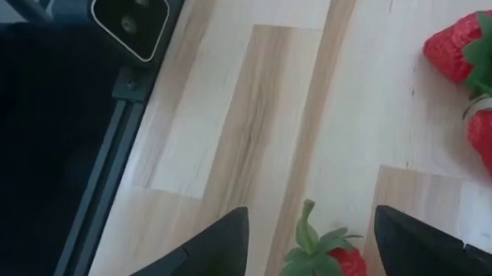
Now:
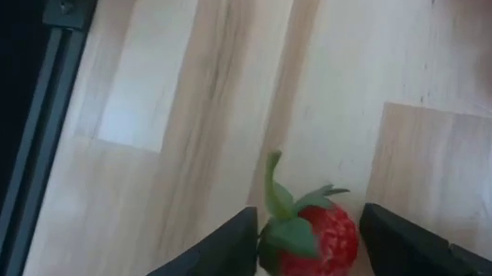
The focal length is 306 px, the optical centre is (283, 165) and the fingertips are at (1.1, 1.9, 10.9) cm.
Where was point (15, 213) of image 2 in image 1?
[77, 245]
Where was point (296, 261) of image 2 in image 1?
out of view
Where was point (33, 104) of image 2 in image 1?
[97, 161]
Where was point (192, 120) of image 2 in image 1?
[228, 175]
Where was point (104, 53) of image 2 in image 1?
[160, 119]
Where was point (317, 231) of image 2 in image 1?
[335, 262]
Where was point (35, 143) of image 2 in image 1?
[98, 190]
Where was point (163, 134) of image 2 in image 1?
[205, 185]
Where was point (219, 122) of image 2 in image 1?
[250, 177]
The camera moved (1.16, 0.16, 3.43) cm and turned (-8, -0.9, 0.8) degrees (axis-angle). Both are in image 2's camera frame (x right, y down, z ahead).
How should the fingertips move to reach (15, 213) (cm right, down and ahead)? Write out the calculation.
In image 1: (77, 245)
Lens distortion: small
With the camera's turn undone = (77, 245) rotated by (8, 0.9, -0.8) degrees = (90, 203)
Disparity in x = 90 - 15 = 75 px
Pixels from centre = 90 - 283 = -193 px
Depth = (focal length × move right - pixels from centre × move ahead) / disparity = (306 × 1.16 - (-193) × 3.43) / 75 = (354.96 - (-661.99)) / 75 = 1016.95 / 75 = 13.6 cm
Right of the camera ≈ -12.1 cm
Down from the camera ≈ 2.2 cm
From the fingertips = (right, down, depth) - fingertips = (-12.1, 2.2, 13.6) - (1.1, 1.9, 10.9) = (-13.2, 0.3, 2.7) cm
If I closed now, would that point be between the fingertips? no
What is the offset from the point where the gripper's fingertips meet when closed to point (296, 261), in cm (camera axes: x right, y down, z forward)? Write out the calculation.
In image 1: out of view, so can't triangulate
Depth by eye ≈ 8.9 cm
Right of the camera = (x - centre x) × depth / focal length = (296 - 283) × 8.9 / 306 = 0.4 cm
Down from the camera = (y - centre y) × depth / focal length = (261 - 165) × 8.9 / 306 = 2.8 cm
From the fingertips = (right, down, depth) - fingertips = (0.4, 2.8, 8.9) - (1.1, 1.9, 10.9) = (-0.7, 0.9, -2.0) cm
If I closed now, would that point be between the fingertips? yes
